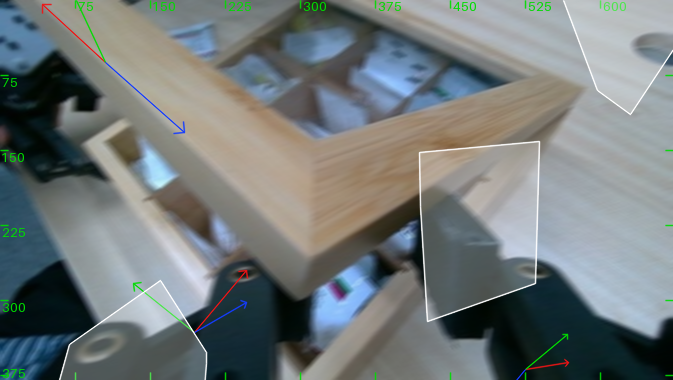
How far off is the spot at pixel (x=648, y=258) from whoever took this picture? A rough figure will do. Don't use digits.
Twenty-three centimetres
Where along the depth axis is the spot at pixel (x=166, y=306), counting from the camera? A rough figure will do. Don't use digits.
Twenty-five centimetres
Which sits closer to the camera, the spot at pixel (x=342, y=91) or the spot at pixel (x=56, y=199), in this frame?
The spot at pixel (x=342, y=91)
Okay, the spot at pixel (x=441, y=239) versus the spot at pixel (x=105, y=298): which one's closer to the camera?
The spot at pixel (x=441, y=239)
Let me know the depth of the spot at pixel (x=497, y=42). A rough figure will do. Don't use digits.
Thirty-five centimetres
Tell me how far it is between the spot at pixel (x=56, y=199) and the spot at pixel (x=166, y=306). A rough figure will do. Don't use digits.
Sixteen centimetres
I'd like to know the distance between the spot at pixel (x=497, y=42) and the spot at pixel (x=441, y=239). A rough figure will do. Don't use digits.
Thirty-five centimetres
